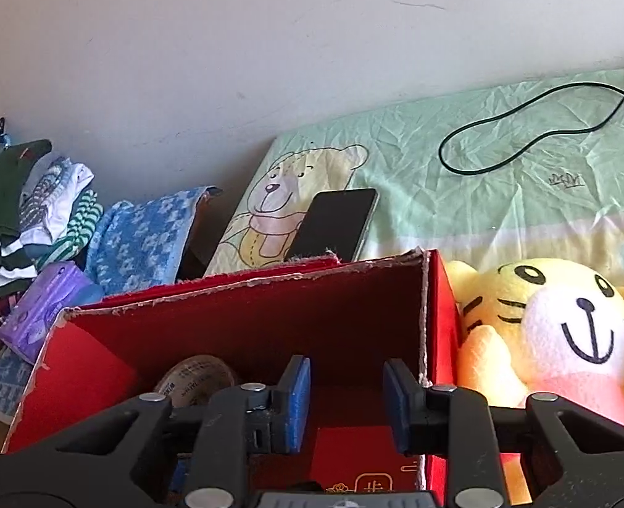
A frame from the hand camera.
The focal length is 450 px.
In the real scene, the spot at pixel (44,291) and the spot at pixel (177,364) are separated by 342 millimetres, point to point.
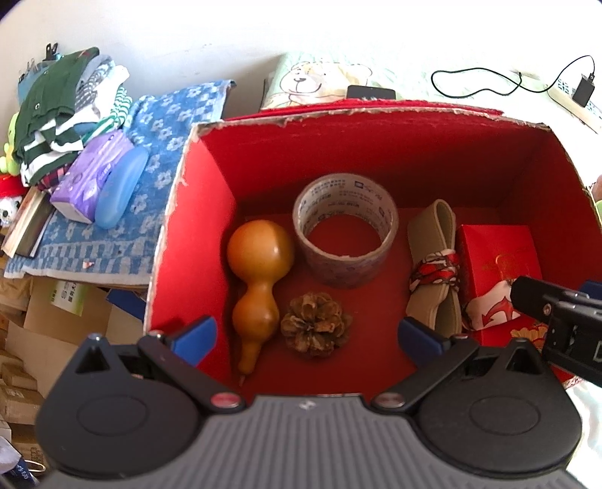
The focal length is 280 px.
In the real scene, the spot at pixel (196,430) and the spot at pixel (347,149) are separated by 200 millimetres, point to point.
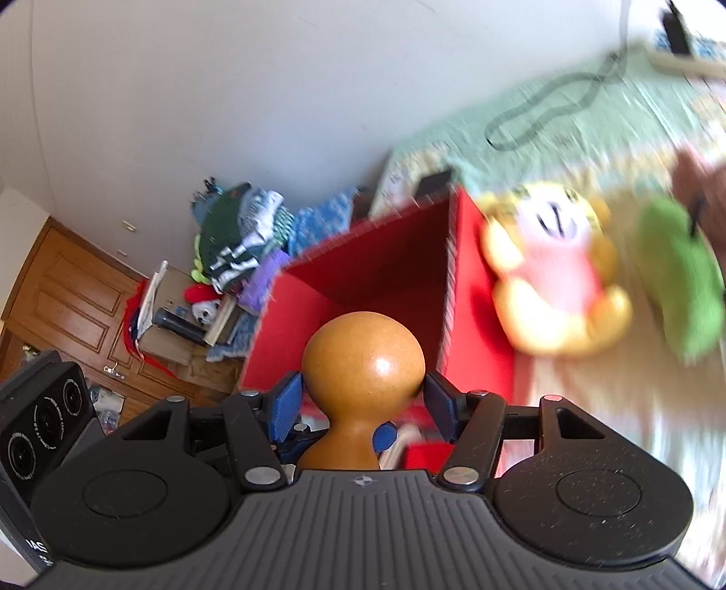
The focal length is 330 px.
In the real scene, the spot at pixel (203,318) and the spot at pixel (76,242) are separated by 1745 millimetres, point to point.
